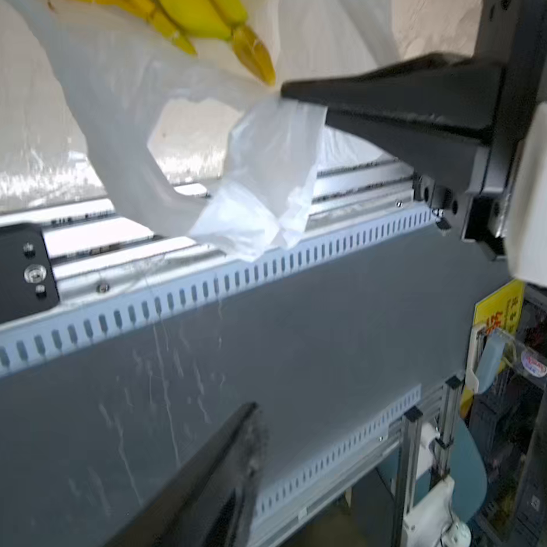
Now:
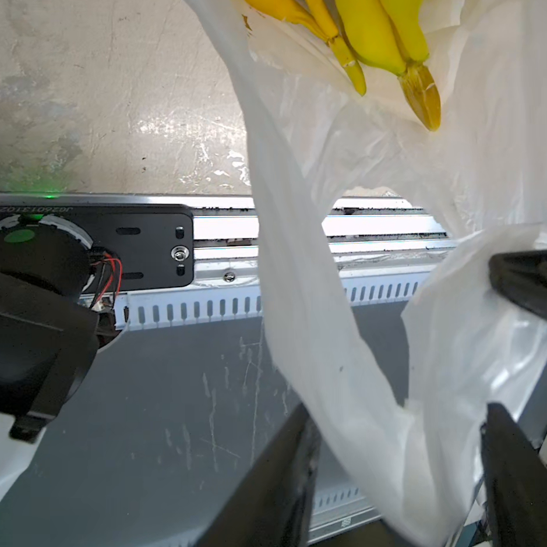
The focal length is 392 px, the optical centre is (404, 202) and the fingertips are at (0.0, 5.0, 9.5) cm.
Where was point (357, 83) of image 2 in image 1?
[185, 48]
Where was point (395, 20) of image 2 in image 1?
out of view
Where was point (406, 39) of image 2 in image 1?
[224, 4]
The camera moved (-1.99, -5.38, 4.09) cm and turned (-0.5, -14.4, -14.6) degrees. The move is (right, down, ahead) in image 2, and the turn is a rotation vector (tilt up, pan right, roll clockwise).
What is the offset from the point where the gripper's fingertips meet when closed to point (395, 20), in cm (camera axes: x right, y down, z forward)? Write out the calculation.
Match in image 1: out of view, so can't triangulate
Depth ≈ 23.3 cm
Right of the camera ≈ -0.5 cm
Down from the camera ≈ -10.2 cm
Offset = (right, down, depth) - fingertips = (-0.5, -10.2, 23.3) - (0.0, 5.0, 9.5) = (-0.5, -15.2, 13.8) cm
Between the fingers? no
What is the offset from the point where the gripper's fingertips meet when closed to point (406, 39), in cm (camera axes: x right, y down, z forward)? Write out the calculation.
Match in image 1: (224, 4)
Lens distortion: small
With the camera's turn undone = (224, 4) rotated by (0.5, 14.4, 14.6) degrees = (383, -13)
Parallax in y = -13 - 39 = -52 px
Pixels from centre = -13 - 202 = -215 px
Depth = (focal length × move down - pixels from centre × move ahead) / parallax = (392 × (-5.38) - (-215) × 4.09) / (-52) = (-2108.96 - (-879.35)) / (-52) = -1229.61 / (-52) = 23.6 cm
Right of the camera ≈ 0.1 cm
Down from the camera ≈ -9.2 cm
Offset = (right, down, depth) - fingertips = (0.1, -9.2, 23.6) - (0.0, 5.0, 9.5) = (0.1, -14.2, 14.1) cm
Between the fingers? no
